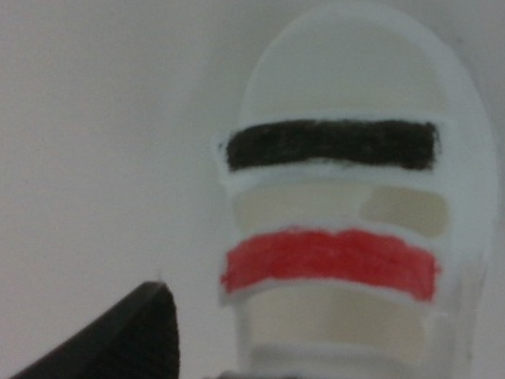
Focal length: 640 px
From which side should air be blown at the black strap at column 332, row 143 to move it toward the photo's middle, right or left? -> right
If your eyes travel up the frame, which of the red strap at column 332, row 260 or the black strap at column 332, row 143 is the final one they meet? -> the black strap
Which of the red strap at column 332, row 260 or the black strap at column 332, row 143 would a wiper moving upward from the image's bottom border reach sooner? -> the red strap
